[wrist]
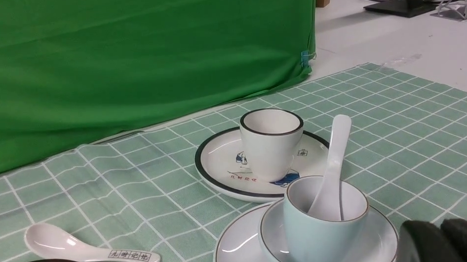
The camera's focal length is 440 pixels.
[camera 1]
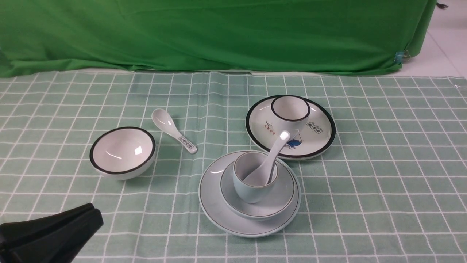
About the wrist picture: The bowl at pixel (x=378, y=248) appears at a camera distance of 17 inches.
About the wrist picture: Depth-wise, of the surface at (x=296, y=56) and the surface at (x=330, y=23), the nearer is the surface at (x=296, y=56).
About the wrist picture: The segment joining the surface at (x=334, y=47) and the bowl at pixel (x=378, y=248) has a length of 30 inches.
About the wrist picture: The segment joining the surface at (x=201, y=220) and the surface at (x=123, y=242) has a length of 3 inches.
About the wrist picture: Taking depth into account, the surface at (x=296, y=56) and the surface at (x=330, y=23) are 20 inches apart.
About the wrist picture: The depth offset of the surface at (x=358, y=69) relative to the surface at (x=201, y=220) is 18 inches.
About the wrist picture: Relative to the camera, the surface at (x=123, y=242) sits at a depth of 19 inches.
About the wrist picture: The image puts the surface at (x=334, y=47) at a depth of 44 inches.
